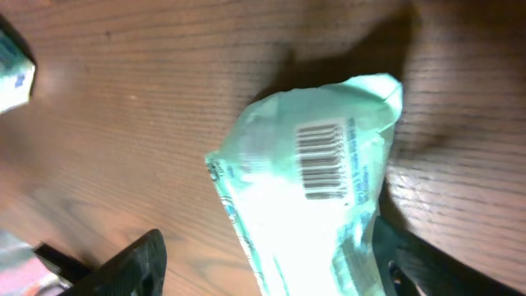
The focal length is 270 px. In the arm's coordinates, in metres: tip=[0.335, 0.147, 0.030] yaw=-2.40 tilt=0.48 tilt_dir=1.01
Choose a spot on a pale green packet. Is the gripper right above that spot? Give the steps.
Pale green packet: pixel (297, 165)
Where the gripper would land: (303, 175)
Error right in the image ≈ 0.008 m, ignoring height (the point only appears left of the landing spot because of the viewpoint)
Error up in the image ≈ 0.033 m
Image right, in the arm's axes = (cos(yaw), sin(yaw)) = (cos(-2.40), sin(-2.40)) = (-0.737, -0.675)
Image up, in the arm's axes = (-sin(yaw), cos(yaw)) = (0.675, -0.737)
Move = error right × image right + error up × image up = 0.008 × (-0.737, -0.675) + 0.033 × (0.675, -0.737) = (0.016, -0.030) m
Target = tip + move = (0.335, 0.147) + (0.016, -0.030) = (0.351, 0.117) m
Distance to move = √(0.016² + (-0.030)²) = 0.034 m
Lined up (within 0.02 m)? 0.034 ≥ 0.02, so no
